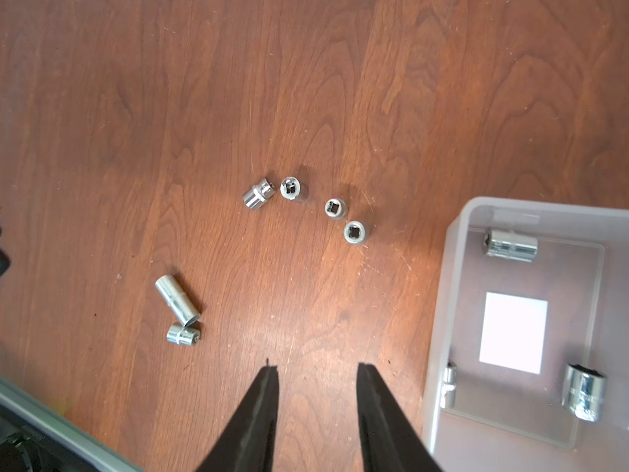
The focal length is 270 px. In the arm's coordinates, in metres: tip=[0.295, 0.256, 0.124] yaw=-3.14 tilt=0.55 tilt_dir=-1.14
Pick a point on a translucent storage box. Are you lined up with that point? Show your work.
Translucent storage box: at (606, 305)
Where the gripper would land: (357, 305)
Gap right in the picture ≈ 0.156 m
Gap up in the picture ≈ 0.011 m
Picture right, in the arm's axes = (cos(yaw), sin(yaw)) = (cos(-3.14), sin(-3.14)) = (-1.000, -0.002)
Picture up, in the arm's axes = (-sin(yaw), cos(yaw)) = (0.002, -1.000)
Move = gap right × picture right + gap up × picture up = 0.156 × (-1.000, -0.002) + 0.011 × (0.002, -1.000) = (-0.156, -0.011) m
New position = tip + move = (0.295, 0.256) + (-0.156, -0.011) = (0.139, 0.245) m
Length of the move = √((-0.156)² + (-0.011)²) = 0.156 m
Lined up (within 0.02 m)? 0.156 ≥ 0.02, so no
